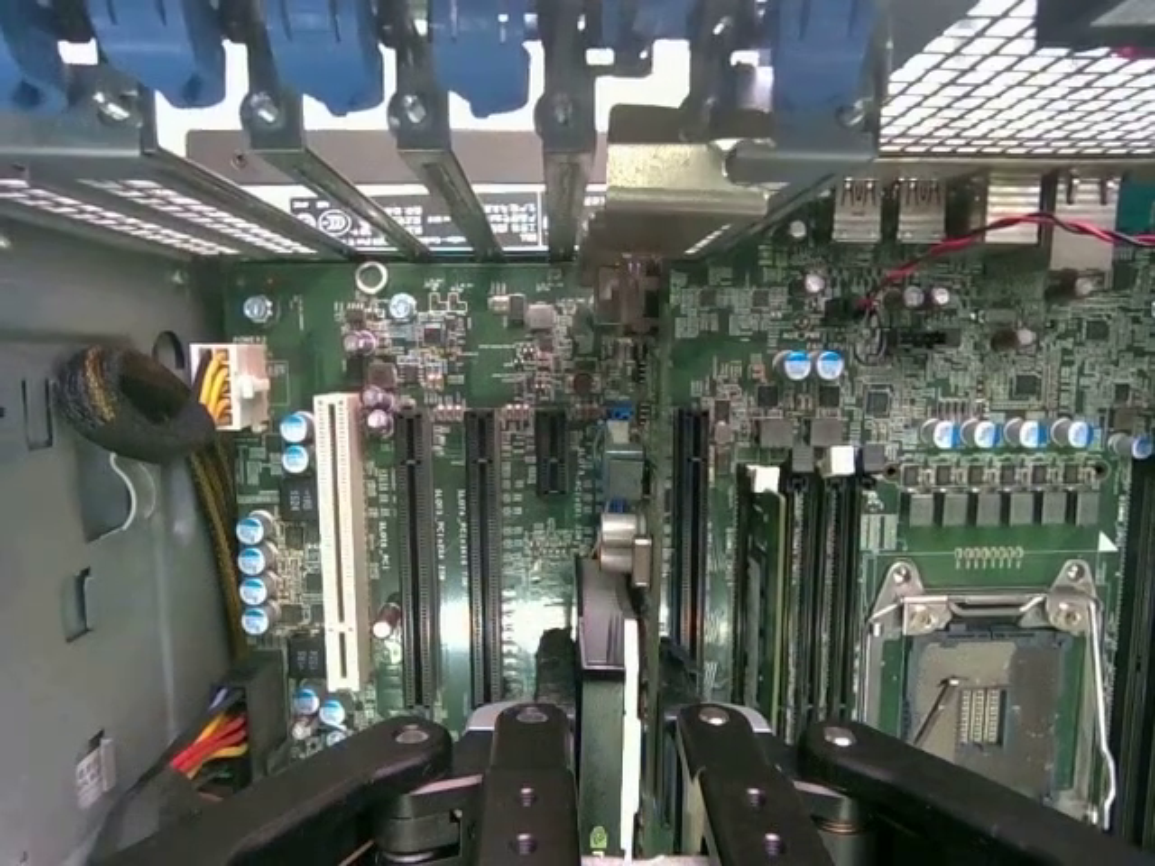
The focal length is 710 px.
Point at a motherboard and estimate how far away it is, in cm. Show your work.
Location: (813, 500)
Endpoints: (240, 571), (1126, 517)
Size in pixels = √((1126 − 240)² + (571 − 517)²) = 888 px
Physical size ≈ 27.1 cm
Distance from the camera = focal length × physical size ÷ size in pixels = 710 × 27.1 ÷ 888 = 21.7 cm
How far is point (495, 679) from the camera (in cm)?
21.9
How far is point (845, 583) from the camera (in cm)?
21.7
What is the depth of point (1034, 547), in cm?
22.0
